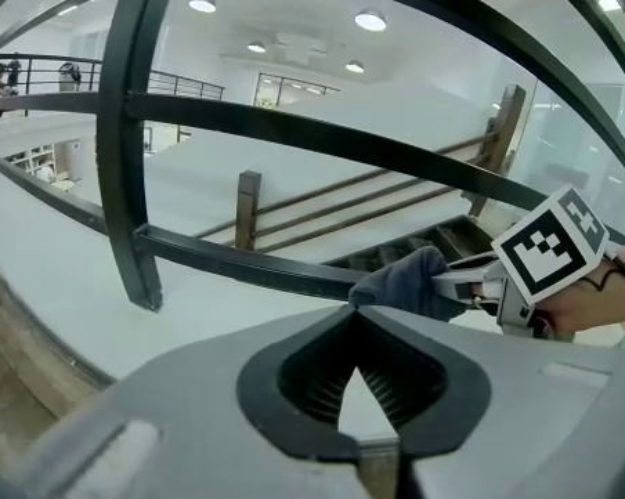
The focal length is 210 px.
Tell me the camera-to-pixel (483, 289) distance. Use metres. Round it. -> Approximately 0.2 meters.
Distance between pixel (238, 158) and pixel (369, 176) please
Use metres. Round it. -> Estimated: 1.1 meters.
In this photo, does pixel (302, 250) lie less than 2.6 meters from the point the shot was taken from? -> Yes.
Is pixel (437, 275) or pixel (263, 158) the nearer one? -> The closer one is pixel (437, 275).
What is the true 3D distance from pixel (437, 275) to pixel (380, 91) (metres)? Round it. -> Approximately 1.5 meters.
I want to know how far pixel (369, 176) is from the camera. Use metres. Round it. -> Around 1.5 meters.
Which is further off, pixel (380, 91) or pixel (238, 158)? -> The more distant is pixel (238, 158).
